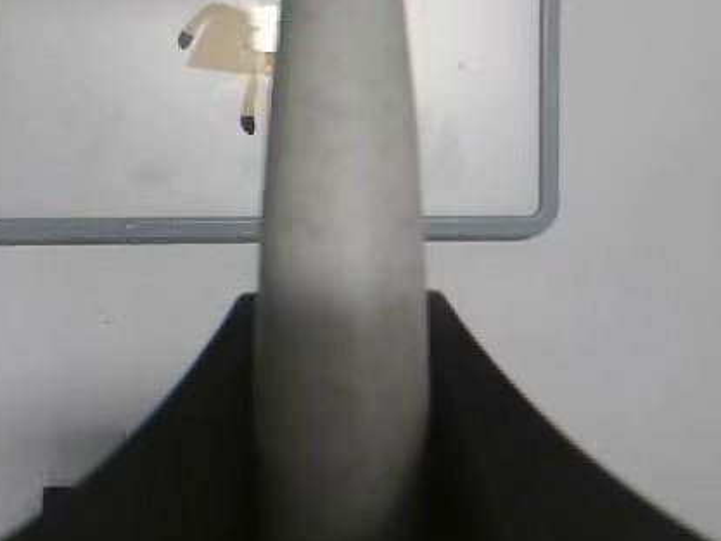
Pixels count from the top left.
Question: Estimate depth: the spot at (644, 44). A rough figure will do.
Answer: 32 centimetres

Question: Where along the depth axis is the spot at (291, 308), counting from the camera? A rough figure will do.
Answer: 9 centimetres

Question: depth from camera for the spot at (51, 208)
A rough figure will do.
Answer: 30 centimetres

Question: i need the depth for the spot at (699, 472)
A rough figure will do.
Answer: 34 centimetres

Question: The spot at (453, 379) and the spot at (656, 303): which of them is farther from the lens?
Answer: The spot at (656, 303)

